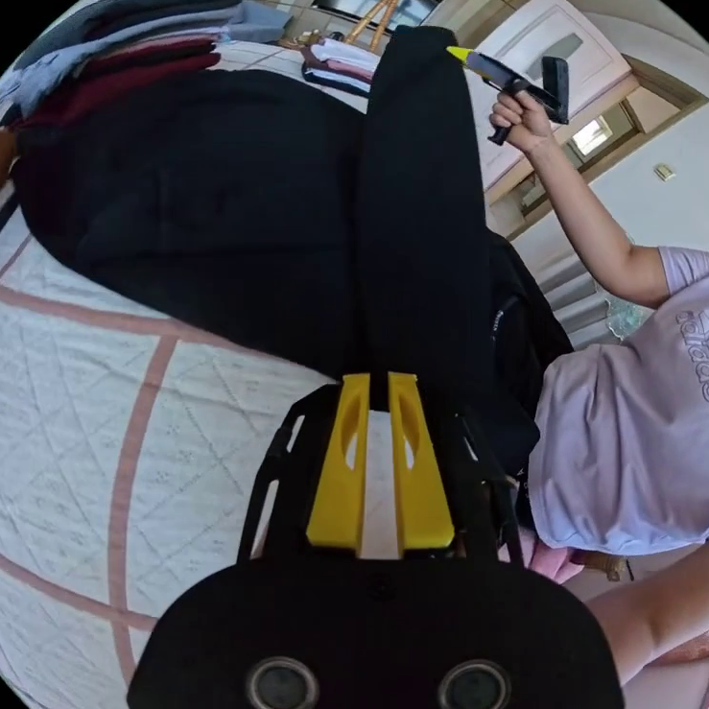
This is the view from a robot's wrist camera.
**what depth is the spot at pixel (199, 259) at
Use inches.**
6.3 inches, roughly.

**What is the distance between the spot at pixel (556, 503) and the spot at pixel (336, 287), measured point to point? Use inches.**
Roughly 16.1 inches in a straight line.

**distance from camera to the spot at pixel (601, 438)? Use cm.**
Roughly 25.7 centimetres.

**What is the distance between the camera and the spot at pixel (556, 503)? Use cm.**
The depth is 27.9 centimetres.

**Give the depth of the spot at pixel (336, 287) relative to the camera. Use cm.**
Depth: 20.4 centimetres.

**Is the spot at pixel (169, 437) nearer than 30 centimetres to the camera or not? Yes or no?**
Yes

